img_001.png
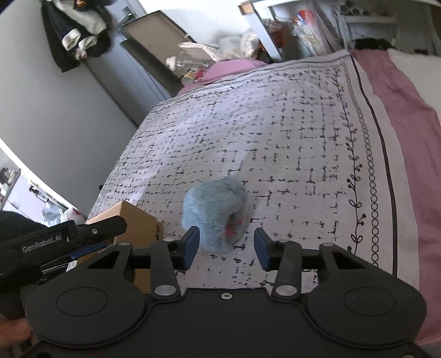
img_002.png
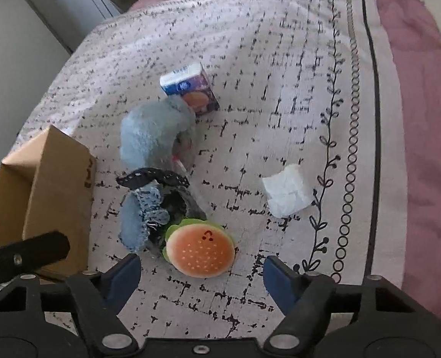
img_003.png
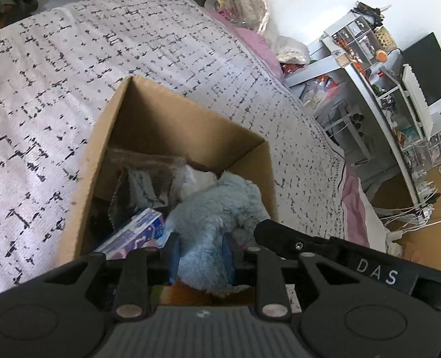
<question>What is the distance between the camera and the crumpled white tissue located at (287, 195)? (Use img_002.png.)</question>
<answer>That's 24.7 centimeters.</answer>
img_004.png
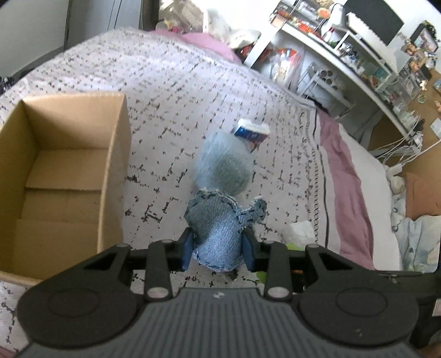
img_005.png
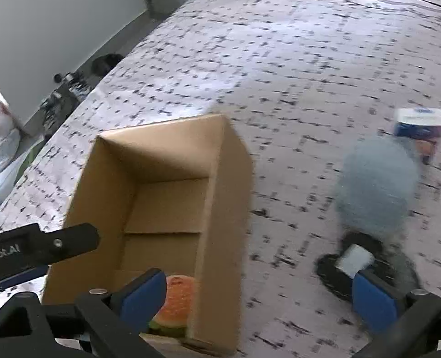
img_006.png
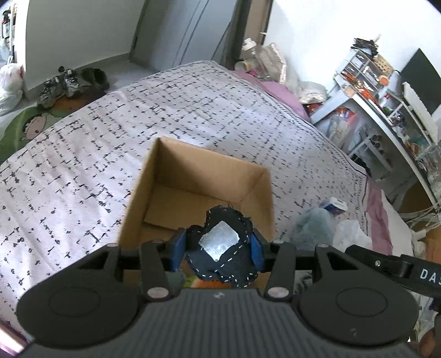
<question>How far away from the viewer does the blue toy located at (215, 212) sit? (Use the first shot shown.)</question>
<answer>Its depth is about 23.9 centimeters.</answer>
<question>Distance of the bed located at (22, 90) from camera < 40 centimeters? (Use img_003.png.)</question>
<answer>Yes</answer>
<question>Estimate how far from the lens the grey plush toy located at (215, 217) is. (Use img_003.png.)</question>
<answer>Close to 14.7 centimeters.</answer>
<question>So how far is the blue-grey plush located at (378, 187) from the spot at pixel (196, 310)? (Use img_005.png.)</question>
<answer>About 16.6 centimeters.</answer>
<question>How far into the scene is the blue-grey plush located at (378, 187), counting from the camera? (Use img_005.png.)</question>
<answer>About 24.8 centimeters.</answer>
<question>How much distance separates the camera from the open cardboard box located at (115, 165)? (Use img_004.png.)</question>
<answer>It's roughly 17.0 centimeters from the lens.</answer>
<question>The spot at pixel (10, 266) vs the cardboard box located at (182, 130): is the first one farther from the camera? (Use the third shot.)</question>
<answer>No</answer>
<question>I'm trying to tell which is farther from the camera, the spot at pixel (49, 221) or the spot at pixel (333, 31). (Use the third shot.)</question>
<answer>The spot at pixel (333, 31) is more distant.</answer>
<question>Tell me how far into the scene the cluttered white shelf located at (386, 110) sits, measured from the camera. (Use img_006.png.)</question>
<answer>It's roughly 76.5 centimeters from the lens.</answer>
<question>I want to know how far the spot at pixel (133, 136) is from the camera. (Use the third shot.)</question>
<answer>About 23.9 centimeters.</answer>
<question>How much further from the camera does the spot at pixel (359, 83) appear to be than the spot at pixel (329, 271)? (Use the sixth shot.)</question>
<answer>By about 64.9 centimeters.</answer>
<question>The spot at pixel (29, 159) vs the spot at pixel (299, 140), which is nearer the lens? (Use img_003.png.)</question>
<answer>The spot at pixel (29, 159), I think.</answer>
